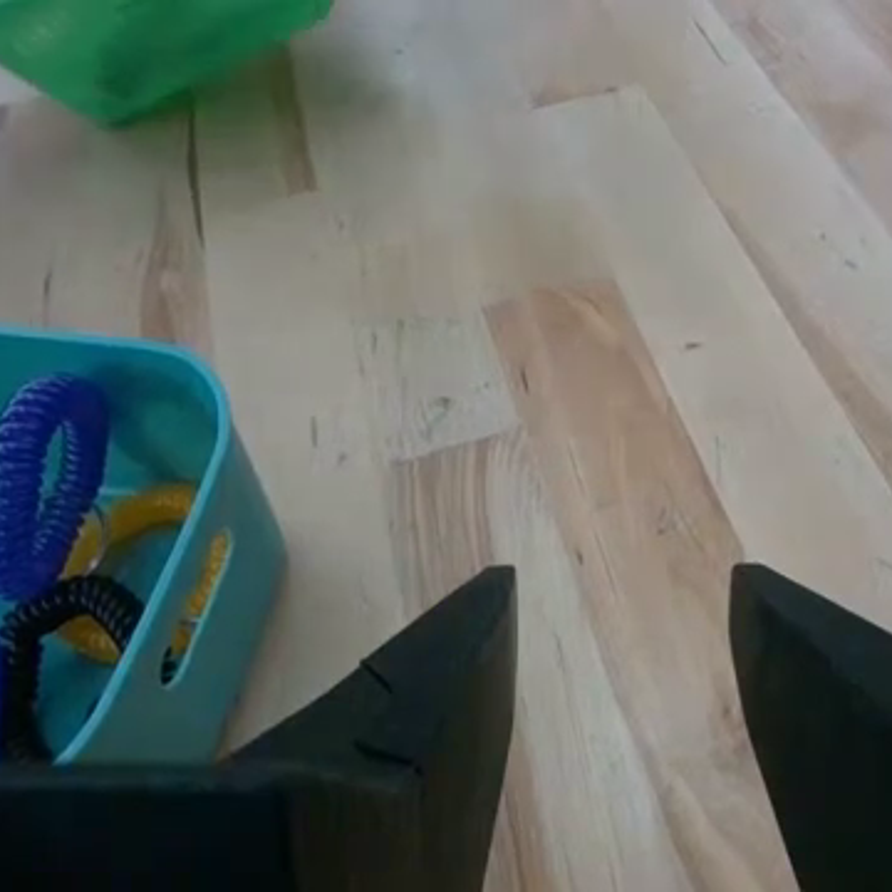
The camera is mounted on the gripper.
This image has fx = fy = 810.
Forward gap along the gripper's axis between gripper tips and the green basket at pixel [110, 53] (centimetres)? 22.5 centimeters
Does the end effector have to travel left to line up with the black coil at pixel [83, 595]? yep
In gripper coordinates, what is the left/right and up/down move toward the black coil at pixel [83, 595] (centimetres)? 11.9 centimeters left; 3.8 centimeters down
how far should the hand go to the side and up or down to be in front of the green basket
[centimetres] 17.3 centimeters left; 9.4 centimeters up
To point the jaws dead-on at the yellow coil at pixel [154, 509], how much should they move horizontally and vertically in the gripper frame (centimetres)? 11.8 centimeters left; 3.2 centimeters down
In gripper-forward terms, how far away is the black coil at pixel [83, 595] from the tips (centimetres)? 6.5 centimeters
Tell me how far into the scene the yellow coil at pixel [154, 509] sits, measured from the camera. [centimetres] 21.5 centimeters
